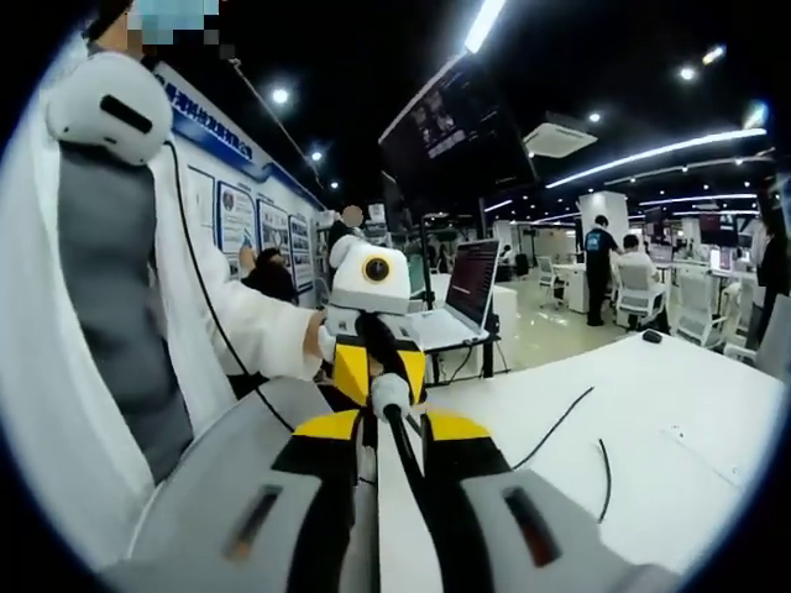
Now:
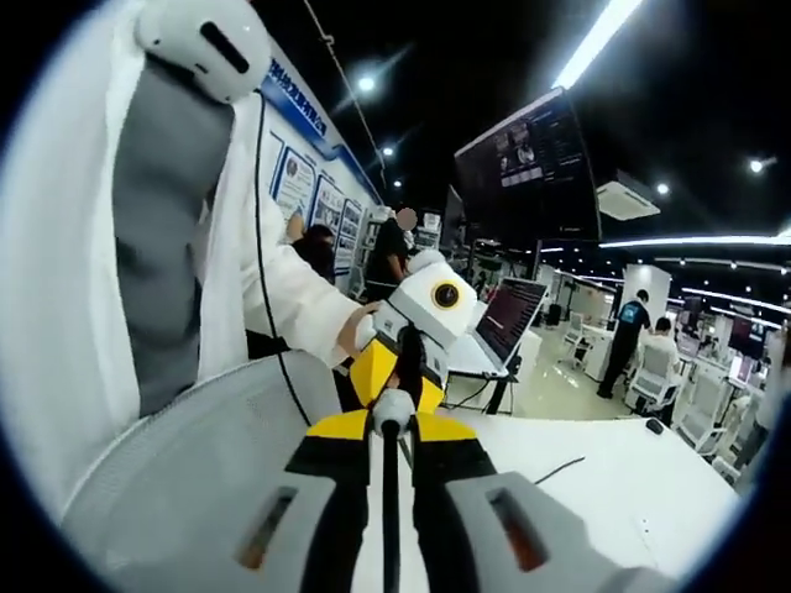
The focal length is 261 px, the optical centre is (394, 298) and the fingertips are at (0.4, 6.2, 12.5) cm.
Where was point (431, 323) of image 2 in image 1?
[378, 300]
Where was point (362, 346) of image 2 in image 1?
[331, 355]
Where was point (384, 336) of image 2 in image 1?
[344, 337]
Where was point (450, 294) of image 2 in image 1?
[380, 267]
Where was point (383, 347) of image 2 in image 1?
[348, 347]
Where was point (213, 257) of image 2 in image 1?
[171, 314]
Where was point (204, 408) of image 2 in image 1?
[210, 458]
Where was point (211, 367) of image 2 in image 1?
[203, 419]
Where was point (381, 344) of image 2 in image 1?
[344, 345]
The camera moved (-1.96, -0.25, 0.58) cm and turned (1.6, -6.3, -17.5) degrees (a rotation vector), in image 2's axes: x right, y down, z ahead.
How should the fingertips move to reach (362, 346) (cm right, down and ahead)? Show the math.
Same point in image 1: (331, 355)
Lens distortion: too large to triangulate
Estimated depth ≈ 19.7 cm
Right of the camera = (x − centre x) × depth / focal length = (362 − 394) × 19.7 / 261 = -2.4 cm
Down from the camera = (y − centre y) × depth / focal length = (346 − 298) × 19.7 / 261 = 3.6 cm
From the fingertips = (right, down, depth) − fingertips = (-2.4, 3.6, 19.7) − (0.4, 6.2, 12.5) = (-2.8, -2.6, 7.2) cm
Between the fingers? no
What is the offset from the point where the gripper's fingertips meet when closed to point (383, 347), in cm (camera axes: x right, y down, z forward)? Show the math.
Same point in image 1: (348, 347)
Lens distortion: too large to triangulate
Estimated depth ≈ 18.1 cm
Right of the camera = (x − centre x) × depth / focal length = (383 − 394) × 18.1 / 261 = -0.8 cm
Down from the camera = (y − centre y) × depth / focal length = (347 − 298) × 18.1 / 261 = 3.4 cm
From the fingertips = (right, down, depth) − fingertips = (-0.8, 3.4, 18.1) − (0.4, 6.2, 12.5) = (-1.2, -2.8, 5.6) cm
Between the fingers? no
